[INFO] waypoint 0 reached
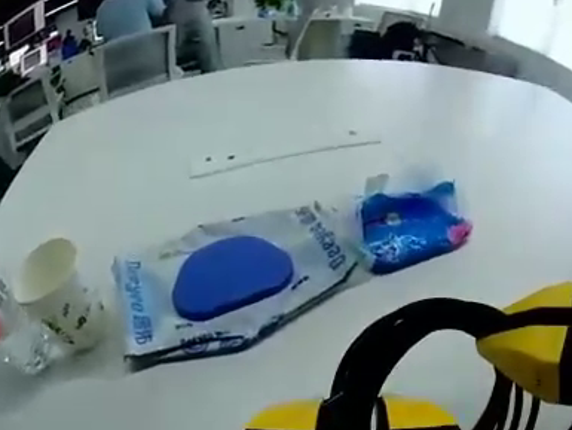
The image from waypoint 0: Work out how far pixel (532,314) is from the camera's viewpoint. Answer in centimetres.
9.8 cm
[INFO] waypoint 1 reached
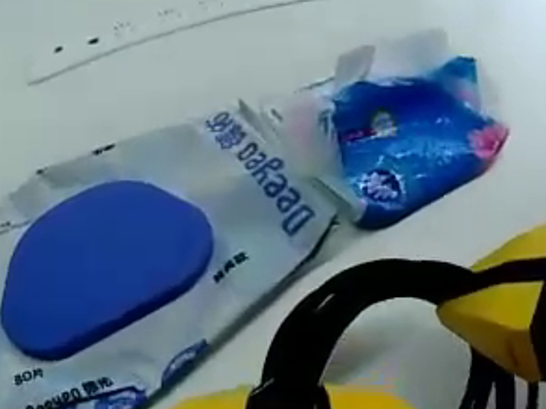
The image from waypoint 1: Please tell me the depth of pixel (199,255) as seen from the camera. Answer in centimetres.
17.3 cm
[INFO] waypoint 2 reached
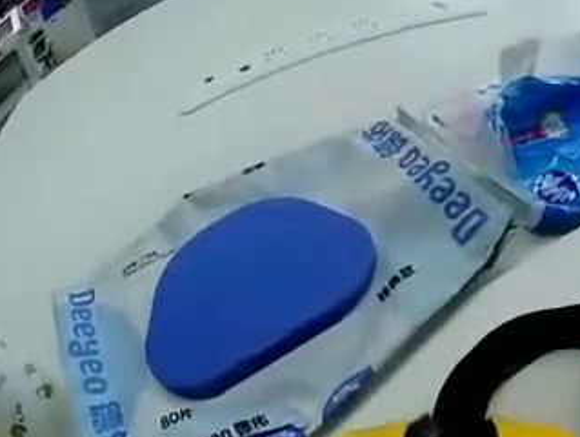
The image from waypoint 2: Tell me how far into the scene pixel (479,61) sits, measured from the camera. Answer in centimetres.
24.6 cm
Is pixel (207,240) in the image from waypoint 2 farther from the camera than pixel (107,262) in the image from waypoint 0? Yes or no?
no
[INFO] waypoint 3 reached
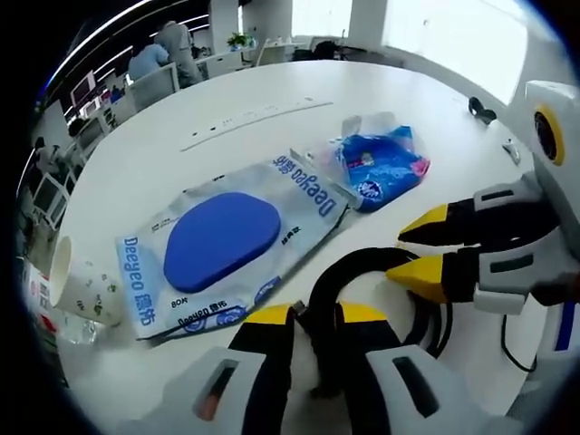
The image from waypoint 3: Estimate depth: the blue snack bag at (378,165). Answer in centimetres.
19.5 cm
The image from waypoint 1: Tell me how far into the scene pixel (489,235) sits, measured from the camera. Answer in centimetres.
19.8 cm
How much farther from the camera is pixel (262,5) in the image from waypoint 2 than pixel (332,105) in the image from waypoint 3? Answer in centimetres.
12.7 cm
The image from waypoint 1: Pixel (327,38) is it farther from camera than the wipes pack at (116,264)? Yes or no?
yes
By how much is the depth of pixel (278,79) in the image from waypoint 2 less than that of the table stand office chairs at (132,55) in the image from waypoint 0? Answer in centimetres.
110.6 cm
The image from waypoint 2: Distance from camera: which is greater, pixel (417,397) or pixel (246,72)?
pixel (246,72)
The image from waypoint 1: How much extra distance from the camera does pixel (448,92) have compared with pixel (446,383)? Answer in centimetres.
8.2 cm
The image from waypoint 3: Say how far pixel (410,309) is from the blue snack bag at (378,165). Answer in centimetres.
14.9 cm
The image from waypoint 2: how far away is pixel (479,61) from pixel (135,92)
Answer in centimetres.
33.7 cm
